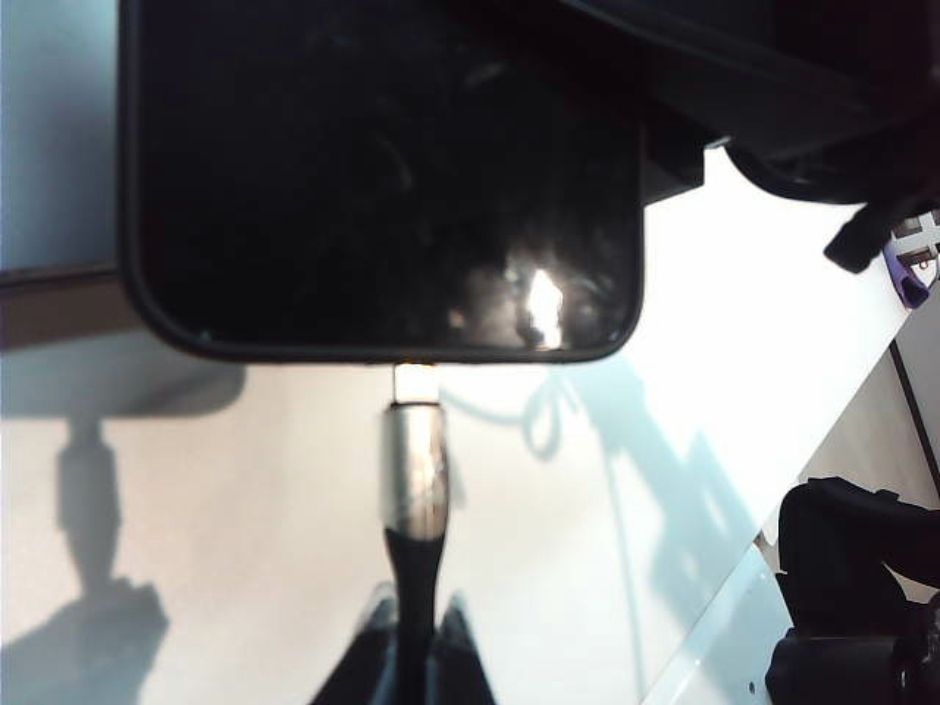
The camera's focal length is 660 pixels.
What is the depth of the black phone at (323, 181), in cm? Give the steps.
Physical size ~ 7.8 cm
Endpoints: (121, 181), (641, 181)
Apparent size = 641 - 121 = 520 px
Depth = focal length * physical size / apparent size = 660 * 7.8 / 520 = 9.9 cm
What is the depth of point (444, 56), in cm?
10.0
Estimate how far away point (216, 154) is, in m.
0.09
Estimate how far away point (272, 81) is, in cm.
8.8
